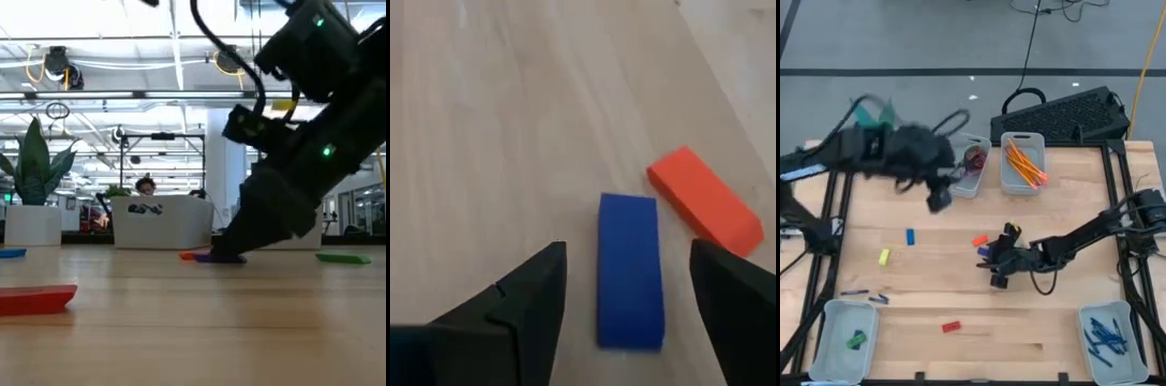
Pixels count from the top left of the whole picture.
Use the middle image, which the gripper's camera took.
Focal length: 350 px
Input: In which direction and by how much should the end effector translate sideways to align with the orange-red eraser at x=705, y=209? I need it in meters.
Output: 0.029 m right
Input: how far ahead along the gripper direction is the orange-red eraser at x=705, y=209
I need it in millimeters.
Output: approximately 19 mm
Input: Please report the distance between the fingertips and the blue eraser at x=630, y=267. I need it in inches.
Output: approximately 0.2 in
